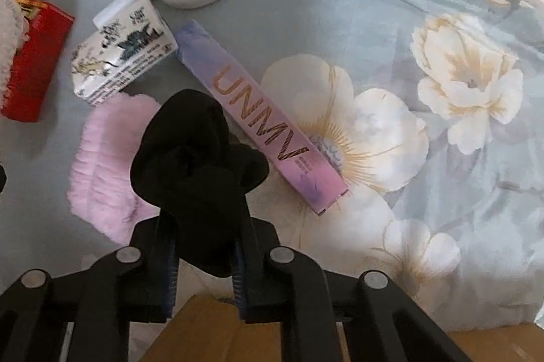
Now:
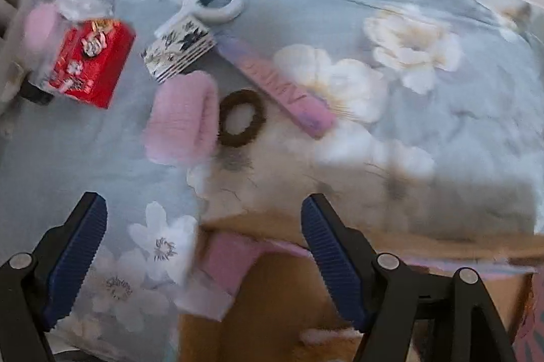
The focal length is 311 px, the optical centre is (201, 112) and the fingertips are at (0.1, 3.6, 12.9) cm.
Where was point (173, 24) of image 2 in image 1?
[120, 10]
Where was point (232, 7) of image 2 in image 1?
out of view
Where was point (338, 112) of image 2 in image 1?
[352, 172]
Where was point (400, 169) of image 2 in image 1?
[417, 260]
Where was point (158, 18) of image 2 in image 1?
out of view
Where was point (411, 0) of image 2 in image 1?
[476, 12]
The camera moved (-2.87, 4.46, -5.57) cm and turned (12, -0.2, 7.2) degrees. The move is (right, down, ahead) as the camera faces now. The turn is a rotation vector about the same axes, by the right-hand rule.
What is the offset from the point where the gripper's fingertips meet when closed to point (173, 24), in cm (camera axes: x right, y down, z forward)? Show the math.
Same point in image 1: (120, 10)
Lens distortion: too large to triangulate
Depth by eye ~ 29.1 cm
Right of the camera ~ -2.7 cm
Down from the camera ~ -8.4 cm
Offset = (right, down, depth) - fingertips = (-2.7, -8.4, 29.1) - (0.1, 3.6, 12.9) = (-2.8, -12.0, 16.2) cm
Between the fingers? no
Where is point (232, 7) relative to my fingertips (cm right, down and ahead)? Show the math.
Same point in image 1: out of view, so can't triangulate
Depth by eye ~ 28.7 cm
Right of the camera ~ 3.0 cm
Down from the camera ~ -10.1 cm
Offset = (right, down, depth) - fingertips = (3.0, -10.1, 28.7) - (0.1, 3.6, 12.9) = (2.9, -13.7, 15.8) cm
Between the fingers? no
